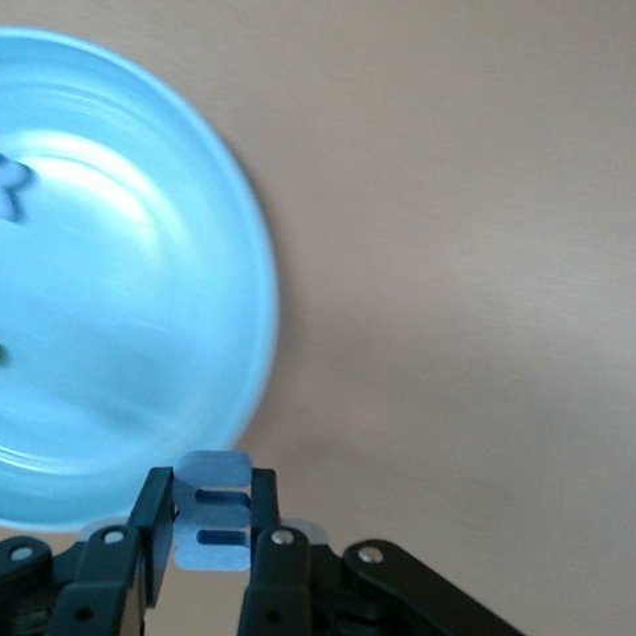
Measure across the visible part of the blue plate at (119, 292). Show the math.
Real size ~ 19.7 cm
Opposite edges: (46, 32), (46, 530)
Size in the image = 530 - 32 = 498 px
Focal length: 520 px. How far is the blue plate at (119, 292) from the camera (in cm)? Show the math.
Depth = focal length * real size / size in the image = 520 * 19.7 / 498 = 20.6 cm
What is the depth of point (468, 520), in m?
0.236
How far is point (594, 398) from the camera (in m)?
0.220
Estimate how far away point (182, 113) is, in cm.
18.2
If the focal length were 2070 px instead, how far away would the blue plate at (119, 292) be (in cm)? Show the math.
Depth = focal length * real size / size in the image = 2070 * 19.7 / 498 = 81.9 cm
